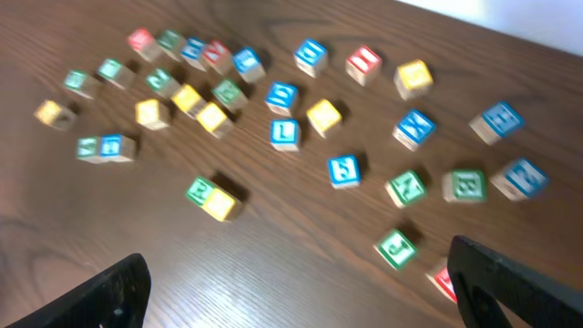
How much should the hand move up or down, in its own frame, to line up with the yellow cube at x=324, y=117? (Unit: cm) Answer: down by 2.7 centimeters
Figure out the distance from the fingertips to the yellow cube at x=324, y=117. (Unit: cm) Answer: 27.7 centimeters
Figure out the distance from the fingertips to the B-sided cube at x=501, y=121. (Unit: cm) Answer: 32.7 centimeters
